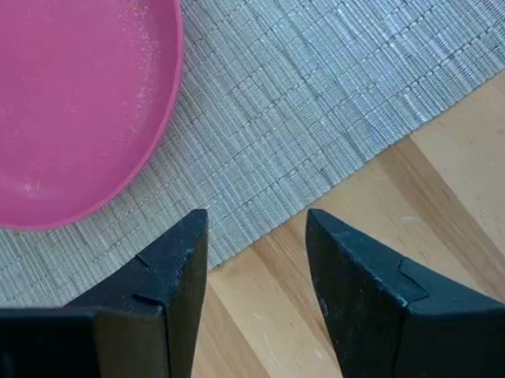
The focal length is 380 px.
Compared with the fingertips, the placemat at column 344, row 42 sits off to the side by 2 in to the right.
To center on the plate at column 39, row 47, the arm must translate left.
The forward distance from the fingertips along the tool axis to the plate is 6 in.
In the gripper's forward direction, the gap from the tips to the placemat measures 4 in.
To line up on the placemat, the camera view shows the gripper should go up.
